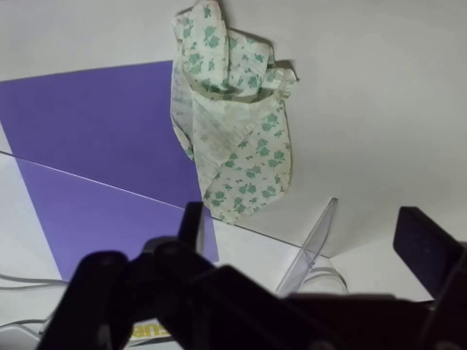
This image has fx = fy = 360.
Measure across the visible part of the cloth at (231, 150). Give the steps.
True size: about 28.0 cm
Edge pixels: (229, 222), (235, 31)
Size in the image = sqrt((235 - 229)^2 + (222 - 31)^2) = 191 px
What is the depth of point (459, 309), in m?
0.08
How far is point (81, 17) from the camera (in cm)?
44.4
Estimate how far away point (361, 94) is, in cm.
50.3
